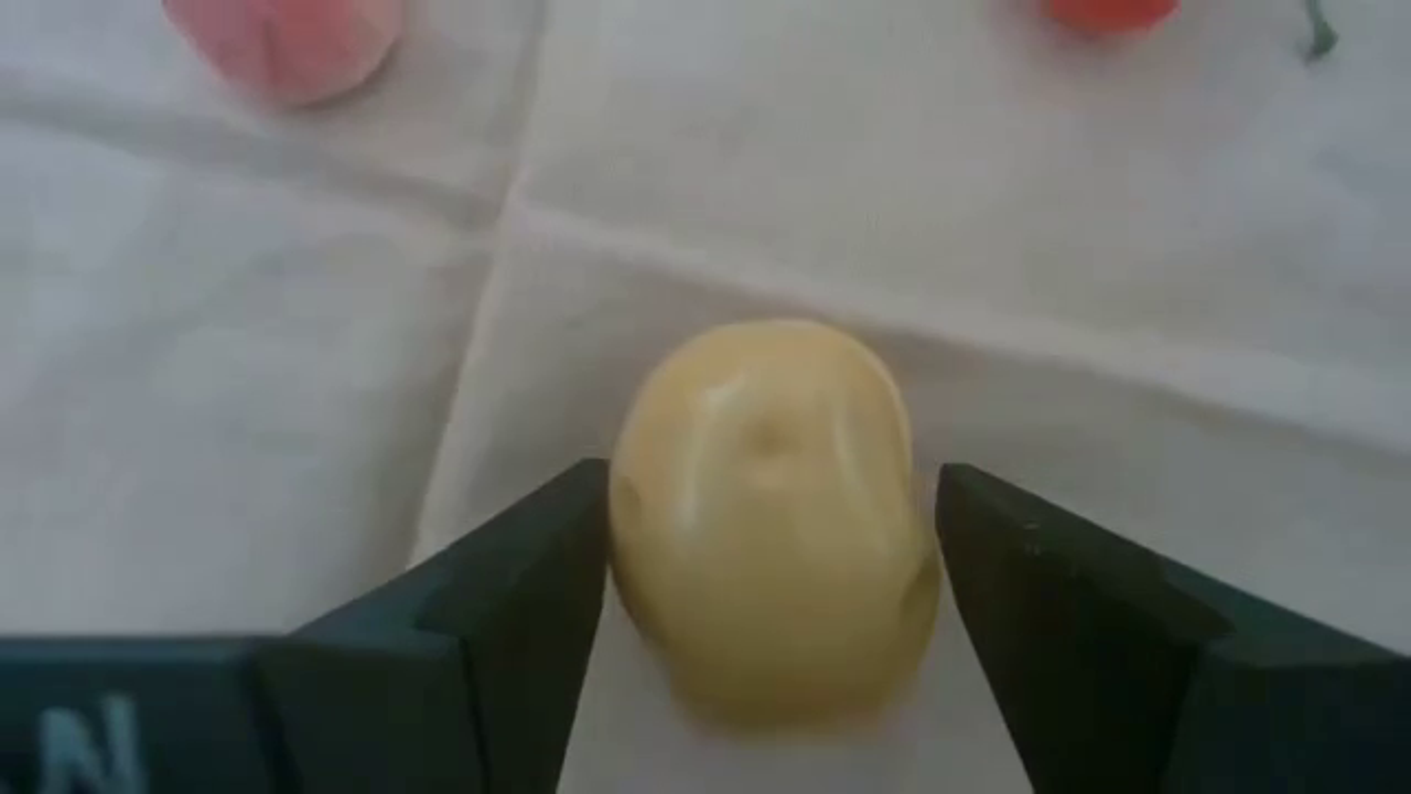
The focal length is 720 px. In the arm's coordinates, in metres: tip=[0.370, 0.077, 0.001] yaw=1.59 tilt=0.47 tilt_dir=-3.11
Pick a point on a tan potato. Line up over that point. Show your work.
Tan potato: at (768, 512)
Spot straight below the gripper: (772, 514)
Error right in the picture ≈ -0.003 m
Error up in the picture ≈ 0.002 m
Picture right, in the arm's axes = (cos(yaw), sin(yaw)) = (cos(1.59), sin(1.59)) = (-0.019, 1.000)
Picture up, in the arm's axes = (-sin(yaw), cos(yaw)) = (-1.000, -0.019)
Move = error right × picture right + error up × picture up = -0.003 × (-0.019, 1.000) + 0.002 × (-1.000, -0.019) = (-0.002, -0.003) m
Target = tip + move = (0.370, 0.077) + (-0.002, -0.003) = (0.368, 0.074) m
Distance to move = √((-0.002)² + (-0.003)²) = 0.004 m
Lined up before the move (within 0.02 m)? 0.004 < 0.02, so yes
